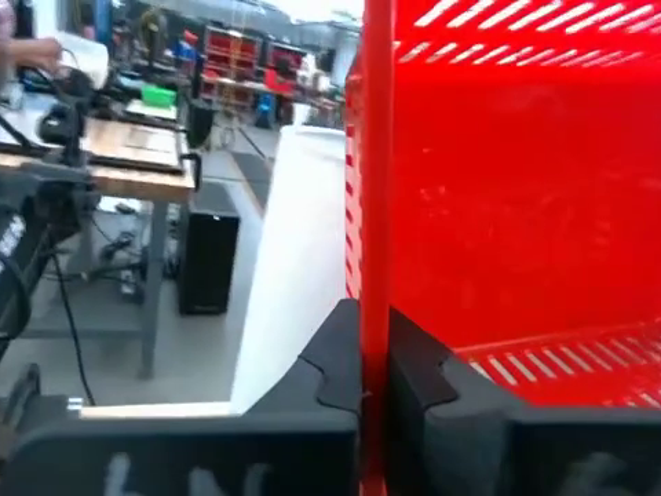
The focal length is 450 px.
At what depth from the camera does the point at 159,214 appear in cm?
153.1

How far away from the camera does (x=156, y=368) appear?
1.745m

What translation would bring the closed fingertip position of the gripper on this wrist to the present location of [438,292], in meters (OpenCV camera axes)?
(0.044, 0.003, 0.107)

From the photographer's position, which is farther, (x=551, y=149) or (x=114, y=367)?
(x=114, y=367)

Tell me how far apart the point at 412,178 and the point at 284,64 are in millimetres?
4034

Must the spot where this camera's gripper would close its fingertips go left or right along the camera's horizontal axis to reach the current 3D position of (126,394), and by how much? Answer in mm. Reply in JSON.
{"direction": "left", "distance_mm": 747}

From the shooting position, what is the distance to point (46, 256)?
44.4cm

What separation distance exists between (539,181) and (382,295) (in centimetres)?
17.0

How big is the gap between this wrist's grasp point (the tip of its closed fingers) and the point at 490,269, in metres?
0.133

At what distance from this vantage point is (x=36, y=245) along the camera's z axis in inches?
16.46

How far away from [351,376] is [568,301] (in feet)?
0.679

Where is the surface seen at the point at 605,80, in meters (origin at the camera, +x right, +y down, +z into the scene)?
(0.131, -0.080, 0.215)

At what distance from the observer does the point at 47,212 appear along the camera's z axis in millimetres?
436

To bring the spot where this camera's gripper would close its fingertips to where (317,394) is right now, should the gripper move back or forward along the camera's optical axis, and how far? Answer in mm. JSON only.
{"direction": "back", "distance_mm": 47}

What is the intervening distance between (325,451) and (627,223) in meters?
0.255

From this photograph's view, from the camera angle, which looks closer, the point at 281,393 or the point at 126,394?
the point at 281,393

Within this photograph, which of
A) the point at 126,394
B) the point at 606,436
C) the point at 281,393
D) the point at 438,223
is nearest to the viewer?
the point at 606,436

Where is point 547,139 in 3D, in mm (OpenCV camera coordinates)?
(103, -52, 214)

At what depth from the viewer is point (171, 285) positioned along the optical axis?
2.322m

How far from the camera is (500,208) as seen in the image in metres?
0.216

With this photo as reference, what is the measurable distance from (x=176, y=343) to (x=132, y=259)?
60.2 centimetres

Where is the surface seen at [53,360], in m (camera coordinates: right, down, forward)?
(-1.028, 0.416, 1.618)

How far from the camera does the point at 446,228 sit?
0.210 m

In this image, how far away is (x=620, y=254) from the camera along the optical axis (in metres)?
0.238

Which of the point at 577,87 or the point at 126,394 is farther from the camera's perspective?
the point at 126,394

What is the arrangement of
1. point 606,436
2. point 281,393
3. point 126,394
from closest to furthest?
point 606,436 → point 281,393 → point 126,394

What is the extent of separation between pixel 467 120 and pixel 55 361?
184.0 cm
